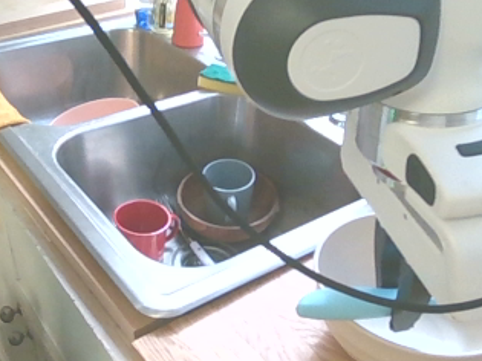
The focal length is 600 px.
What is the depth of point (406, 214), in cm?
41.8
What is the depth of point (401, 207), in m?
0.423
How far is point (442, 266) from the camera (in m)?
0.377
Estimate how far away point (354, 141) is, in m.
0.494
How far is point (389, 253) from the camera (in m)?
0.493
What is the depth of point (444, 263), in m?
0.374
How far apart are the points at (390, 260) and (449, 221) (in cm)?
15.4
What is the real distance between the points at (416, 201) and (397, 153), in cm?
3.2
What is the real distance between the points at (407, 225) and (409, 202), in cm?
1.6
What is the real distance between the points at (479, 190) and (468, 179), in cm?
0.8
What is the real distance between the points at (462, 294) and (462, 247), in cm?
3.4
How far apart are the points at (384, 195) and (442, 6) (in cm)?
16.9
